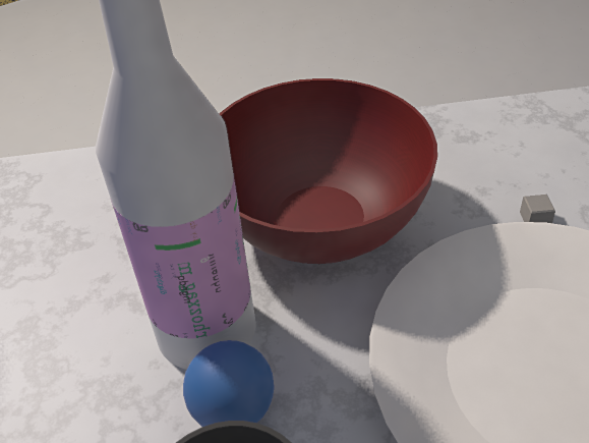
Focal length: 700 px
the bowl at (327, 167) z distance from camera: 25.5 inches
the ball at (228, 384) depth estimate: 17.3 inches
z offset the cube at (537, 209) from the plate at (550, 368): 3.4 inches
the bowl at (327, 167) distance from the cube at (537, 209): 7.5 inches
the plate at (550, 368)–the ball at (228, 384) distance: 9.0 inches
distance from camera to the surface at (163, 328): 19.2 inches
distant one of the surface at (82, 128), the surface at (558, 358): the surface at (82, 128)
